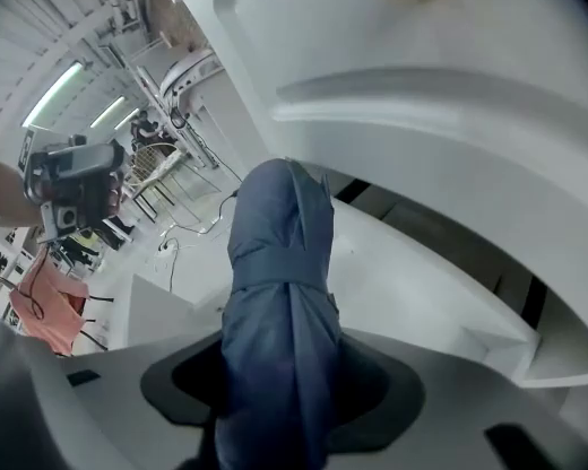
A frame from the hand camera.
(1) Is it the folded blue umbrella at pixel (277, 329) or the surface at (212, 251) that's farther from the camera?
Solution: surface at (212, 251)
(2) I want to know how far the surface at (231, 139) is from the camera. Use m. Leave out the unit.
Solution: 0.674
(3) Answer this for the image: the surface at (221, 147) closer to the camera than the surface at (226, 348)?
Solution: no
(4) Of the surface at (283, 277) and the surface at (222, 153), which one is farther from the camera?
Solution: surface at (222, 153)
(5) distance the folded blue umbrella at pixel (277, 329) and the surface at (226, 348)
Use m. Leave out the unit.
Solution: 0.032
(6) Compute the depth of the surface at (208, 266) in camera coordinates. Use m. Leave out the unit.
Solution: 0.921
